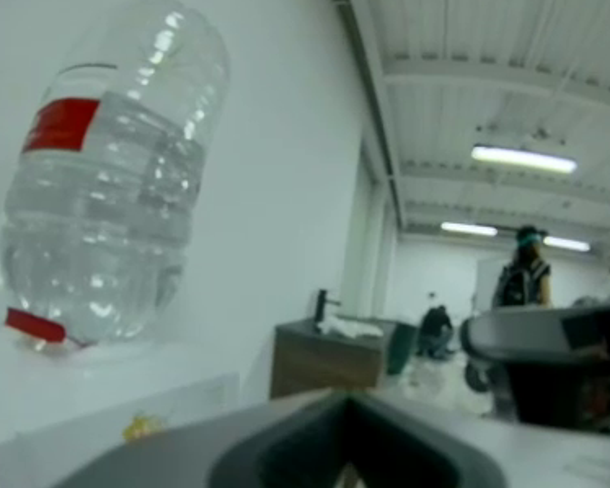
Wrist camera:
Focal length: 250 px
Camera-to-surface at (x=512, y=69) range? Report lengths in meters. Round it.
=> 1.4 meters.
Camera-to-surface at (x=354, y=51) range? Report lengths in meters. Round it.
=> 1.8 meters.
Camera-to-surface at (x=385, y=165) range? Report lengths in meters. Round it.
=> 3.3 meters.
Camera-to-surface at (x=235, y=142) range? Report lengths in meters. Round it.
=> 0.8 meters.
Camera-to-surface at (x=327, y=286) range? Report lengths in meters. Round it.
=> 1.6 meters.
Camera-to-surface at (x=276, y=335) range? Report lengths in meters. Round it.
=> 1.1 meters.
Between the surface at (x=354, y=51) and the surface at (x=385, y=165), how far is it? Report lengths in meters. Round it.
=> 1.8 meters.
